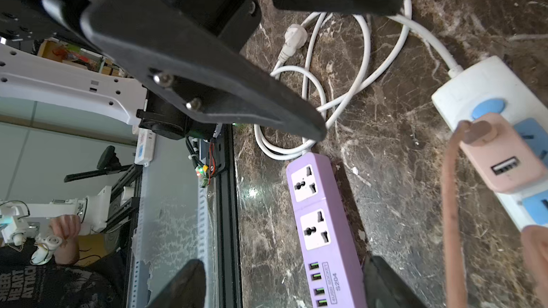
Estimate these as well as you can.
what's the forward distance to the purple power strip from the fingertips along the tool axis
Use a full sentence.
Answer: Measured along the approach axis, the fingertips are short of the purple power strip by 10.5 cm.
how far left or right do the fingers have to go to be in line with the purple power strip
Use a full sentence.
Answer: Laterally, the purple power strip lies away from the gripper tips by 4.7 cm right.
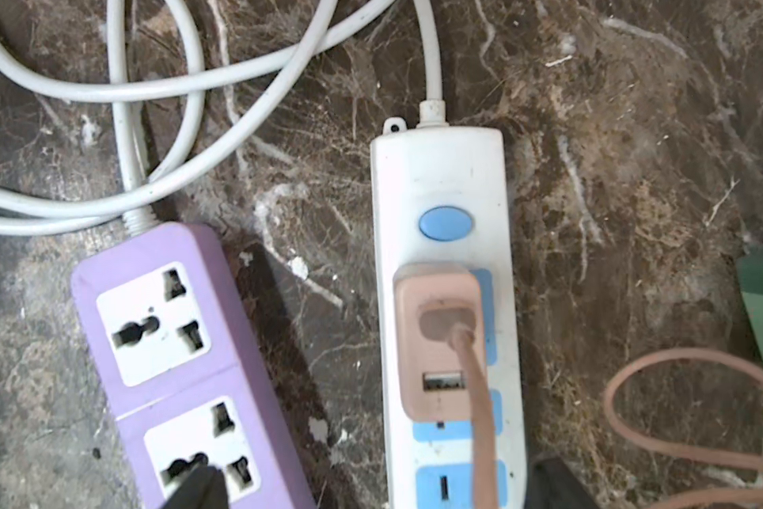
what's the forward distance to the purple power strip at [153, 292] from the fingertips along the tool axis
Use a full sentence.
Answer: Measured along the approach axis, the fingertips are short of the purple power strip at [153, 292] by 9.9 cm.
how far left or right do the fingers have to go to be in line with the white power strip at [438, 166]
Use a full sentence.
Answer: Laterally, the white power strip at [438, 166] lies away from the gripper tips by 2.6 cm right.
